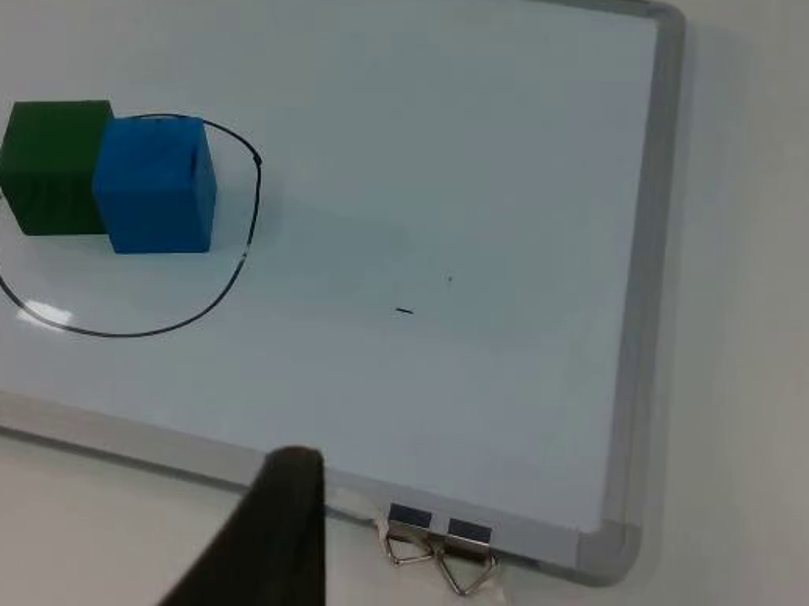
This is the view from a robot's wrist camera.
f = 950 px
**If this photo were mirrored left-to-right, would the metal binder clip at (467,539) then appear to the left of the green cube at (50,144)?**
yes

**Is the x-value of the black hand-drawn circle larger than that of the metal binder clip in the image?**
no

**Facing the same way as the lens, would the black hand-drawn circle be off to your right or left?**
left

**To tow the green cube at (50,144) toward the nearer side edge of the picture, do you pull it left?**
yes

